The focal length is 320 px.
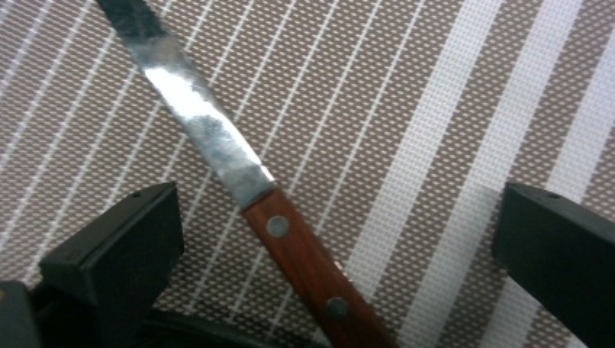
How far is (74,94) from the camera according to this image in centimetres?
10.3

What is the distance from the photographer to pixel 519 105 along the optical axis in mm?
97

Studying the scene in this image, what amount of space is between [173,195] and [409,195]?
0.220 ft

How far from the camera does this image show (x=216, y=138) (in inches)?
3.87

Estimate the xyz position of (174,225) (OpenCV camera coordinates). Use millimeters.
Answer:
(-33, 13, 79)

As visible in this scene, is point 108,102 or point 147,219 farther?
point 108,102

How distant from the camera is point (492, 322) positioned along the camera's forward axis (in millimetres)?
92

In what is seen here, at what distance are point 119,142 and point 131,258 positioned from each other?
0.053 meters

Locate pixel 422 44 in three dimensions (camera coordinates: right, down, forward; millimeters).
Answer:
(37, -41, 100)

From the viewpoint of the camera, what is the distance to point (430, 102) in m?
0.098

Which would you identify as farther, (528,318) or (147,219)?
(528,318)

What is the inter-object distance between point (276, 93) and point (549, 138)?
8.6 cm

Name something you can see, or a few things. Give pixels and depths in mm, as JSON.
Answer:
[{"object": "knife", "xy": [240, 181], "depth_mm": 96}]

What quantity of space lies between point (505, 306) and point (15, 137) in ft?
0.533

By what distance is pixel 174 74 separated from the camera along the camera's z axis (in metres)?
0.101

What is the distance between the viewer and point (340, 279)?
3.57 inches

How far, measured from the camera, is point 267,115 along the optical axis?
0.100 meters
